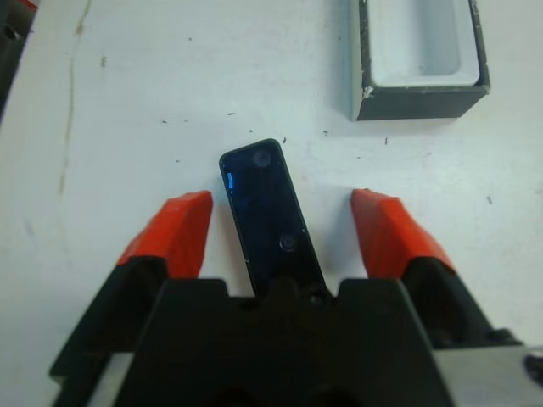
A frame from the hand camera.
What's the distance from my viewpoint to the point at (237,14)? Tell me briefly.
The depth of the point at (237,14) is 135mm.
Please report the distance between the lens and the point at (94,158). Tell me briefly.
The depth of the point at (94,158) is 131mm.
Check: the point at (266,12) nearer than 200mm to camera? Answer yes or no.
yes
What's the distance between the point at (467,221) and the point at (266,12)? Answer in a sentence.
distance from the point at (467,221) to the point at (266,12) is roughly 144mm
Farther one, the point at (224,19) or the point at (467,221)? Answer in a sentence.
Of the point at (224,19) and the point at (467,221), the camera is farther from the point at (224,19).
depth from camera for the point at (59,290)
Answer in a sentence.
From where the picture was taken, the point at (59,290) is about 122mm away.
